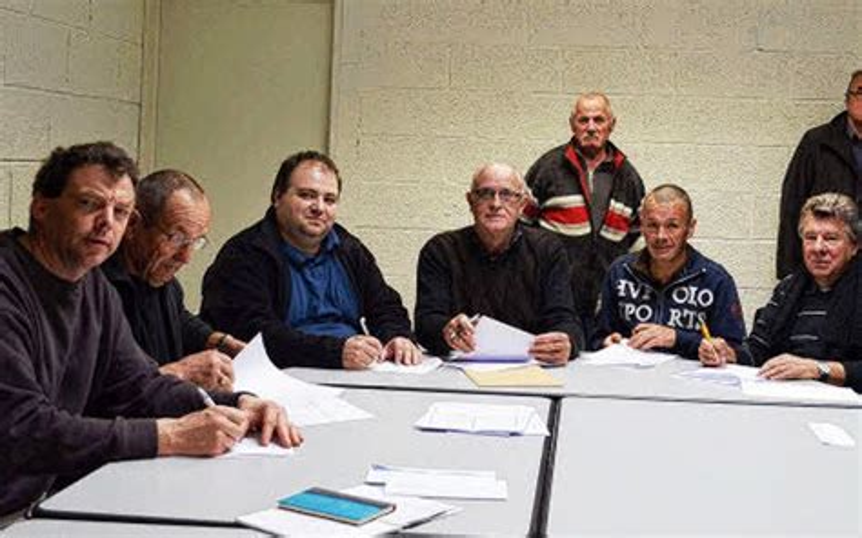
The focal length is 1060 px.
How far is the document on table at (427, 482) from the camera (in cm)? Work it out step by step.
Endpoints: (365, 478), (508, 487)
Actual span: about 22.0 cm
Span in pixels = sqrt((508 - 365)^2 + (487 - 478)^2) = 143 px
Distance = focal length * actual span / span in pixels = 1060 * 22.0 / 143 = 163.1 cm
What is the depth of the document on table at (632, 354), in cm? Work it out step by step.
Endpoints: (582, 353), (674, 358)
Actual span: about 26.5 cm
Span in pixels = sqrt((674 - 582)^2 + (358 - 353)^2) = 92 px
Distance = focal length * actual span / span in pixels = 1060 * 26.5 / 92 = 305.3 cm
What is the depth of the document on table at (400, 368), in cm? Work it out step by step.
Endpoints: (372, 370), (442, 361)
Actual span: about 18.8 cm
Span in pixels = sqrt((442 - 372)^2 + (370 - 361)^2) = 71 px
Distance = focal length * actual span / span in pixels = 1060 * 18.8 / 71 = 280.7 cm
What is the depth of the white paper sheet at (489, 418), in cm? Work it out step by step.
Endpoints: (417, 419), (546, 425)
Actual span: about 25.6 cm
Span in pixels = sqrt((546 - 417)^2 + (425 - 419)^2) = 129 px
Distance = focal length * actual span / span in pixels = 1060 * 25.6 / 129 = 210.4 cm
